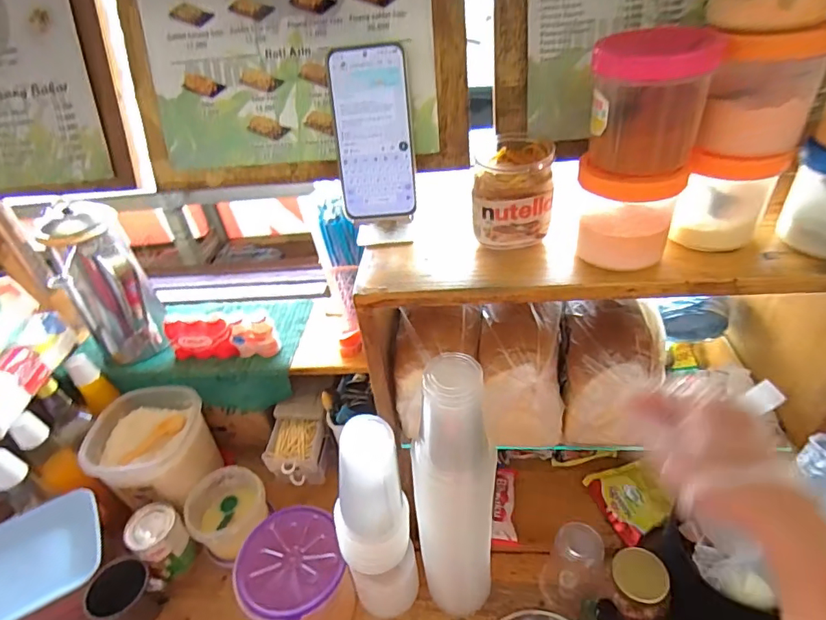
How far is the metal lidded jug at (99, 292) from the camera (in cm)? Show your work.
Edge pixels: (60, 200), (139, 361)
Actual size ≈ 29.3 cm
Apparent size = √((139 − 60)² + (361 − 200)²) = 179 px
Focal length ≈ 480 px
Distance = focal length × actual size / apparent size = 480 × 29.3 / 179 = 78.6 cm
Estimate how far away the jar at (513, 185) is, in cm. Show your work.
Edge pixels: (511, 134), (511, 249)
Actual size ≈ 11.4 cm
Apparent size = 249 − 134 = 115 px
Distance = focal length × actual size / apparent size = 480 × 11.4 / 115 = 47.6 cm
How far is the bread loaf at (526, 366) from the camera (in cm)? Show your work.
Edge pixels: (522, 303), (523, 448)
Actual size ≈ 16.9 cm
Apparent size = √((523 − 522)² + (448 − 303)²) = 145 px
Distance = focal length × actual size / apparent size = 480 × 16.9 / 145 = 55.9 cm
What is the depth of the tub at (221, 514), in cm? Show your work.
Edge pixels: (251, 470), (198, 543)
Actual size ≈ 14.6 cm
Apparent size = √((251 − 198)² + (543 − 470)²) = 90 px
Distance = focal length × actual size / apparent size = 480 × 14.6 / 90 = 77.9 cm
